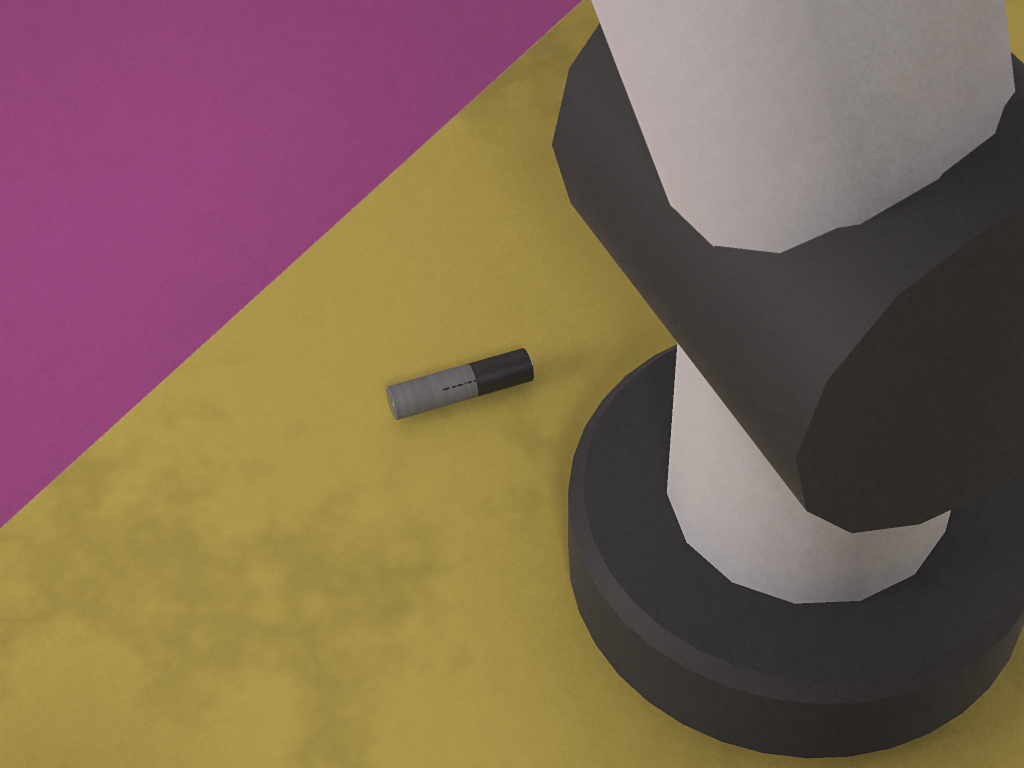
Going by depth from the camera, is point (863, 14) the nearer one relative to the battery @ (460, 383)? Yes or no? yes
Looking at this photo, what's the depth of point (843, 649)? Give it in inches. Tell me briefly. 17.6 inches, roughly.
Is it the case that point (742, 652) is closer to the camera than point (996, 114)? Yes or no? no
